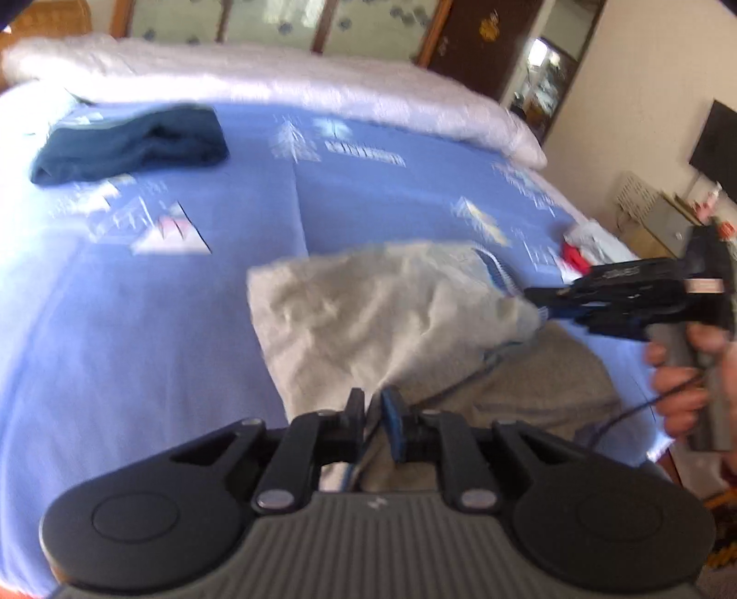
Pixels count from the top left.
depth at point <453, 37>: 1.79 m.
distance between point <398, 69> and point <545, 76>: 2.24 m.
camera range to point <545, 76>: 2.34 m.
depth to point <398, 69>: 1.17 m.
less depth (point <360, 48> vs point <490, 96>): Point <360, 48>.
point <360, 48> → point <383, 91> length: 1.35 m.
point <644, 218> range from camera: 1.06 m.
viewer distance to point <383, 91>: 0.83 m.
